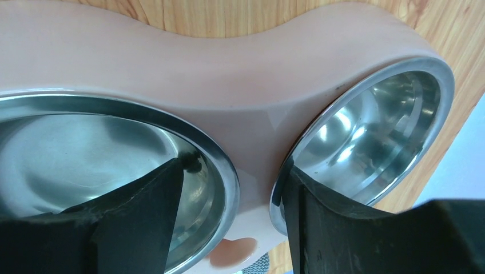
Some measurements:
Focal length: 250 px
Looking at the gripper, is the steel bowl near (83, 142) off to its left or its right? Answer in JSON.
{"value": "left"}
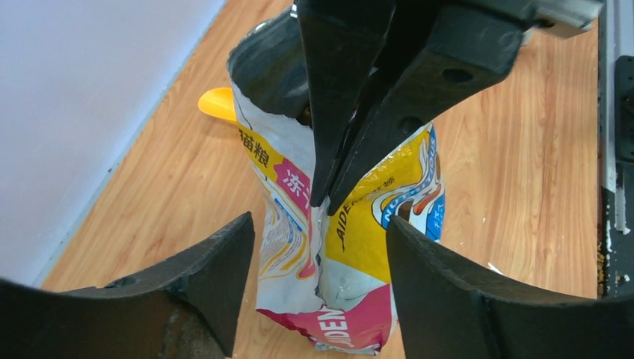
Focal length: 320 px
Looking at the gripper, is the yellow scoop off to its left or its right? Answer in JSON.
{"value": "left"}
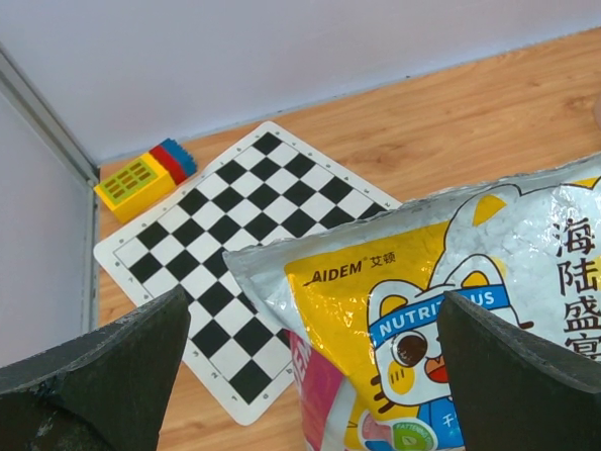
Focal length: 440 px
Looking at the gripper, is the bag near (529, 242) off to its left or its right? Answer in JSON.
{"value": "right"}
